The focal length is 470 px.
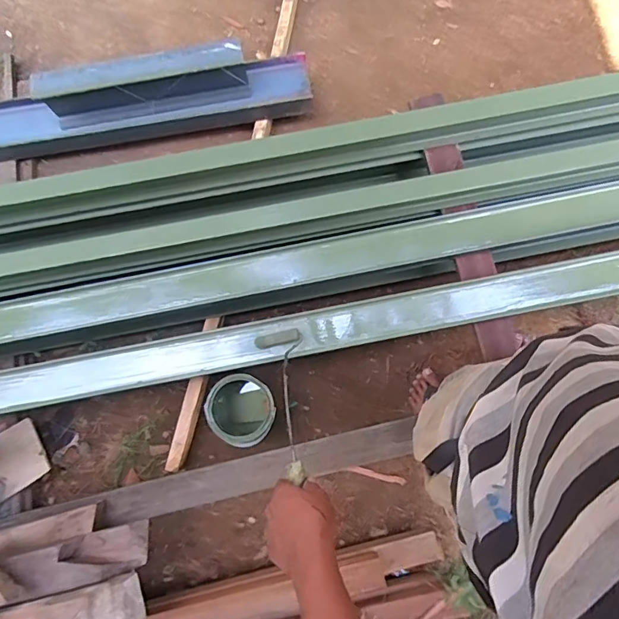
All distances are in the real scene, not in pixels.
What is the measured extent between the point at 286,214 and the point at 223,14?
932 millimetres

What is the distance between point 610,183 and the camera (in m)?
1.169

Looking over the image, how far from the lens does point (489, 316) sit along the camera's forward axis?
1.084 meters

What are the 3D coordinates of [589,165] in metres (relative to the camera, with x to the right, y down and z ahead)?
(0.673, -0.347, 1.121)

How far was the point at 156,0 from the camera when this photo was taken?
1601 mm

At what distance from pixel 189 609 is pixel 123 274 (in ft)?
2.733

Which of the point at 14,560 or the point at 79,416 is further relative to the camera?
the point at 79,416

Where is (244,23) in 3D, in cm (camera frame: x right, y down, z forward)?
(-21.7, -95.6, 155.6)

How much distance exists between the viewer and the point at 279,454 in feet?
4.016

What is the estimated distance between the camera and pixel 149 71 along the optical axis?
1.286 metres

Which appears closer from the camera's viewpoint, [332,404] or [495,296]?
[495,296]

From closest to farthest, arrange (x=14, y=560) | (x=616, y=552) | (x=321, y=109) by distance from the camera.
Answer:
(x=616, y=552) → (x=14, y=560) → (x=321, y=109)

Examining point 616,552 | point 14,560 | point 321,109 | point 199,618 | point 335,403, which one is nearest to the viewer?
point 616,552

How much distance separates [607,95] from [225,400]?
124.1cm

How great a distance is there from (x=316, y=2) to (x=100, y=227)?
3.444ft

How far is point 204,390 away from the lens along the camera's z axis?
1295mm

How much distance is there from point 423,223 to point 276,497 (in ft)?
2.667

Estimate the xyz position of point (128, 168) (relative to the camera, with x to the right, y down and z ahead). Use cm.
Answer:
(-45.2, -35.2, 116.0)

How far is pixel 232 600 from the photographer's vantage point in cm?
114.7

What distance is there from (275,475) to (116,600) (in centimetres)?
43.8

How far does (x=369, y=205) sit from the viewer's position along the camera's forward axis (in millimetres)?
1117

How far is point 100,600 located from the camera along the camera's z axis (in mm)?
918

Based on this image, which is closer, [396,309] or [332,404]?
[396,309]
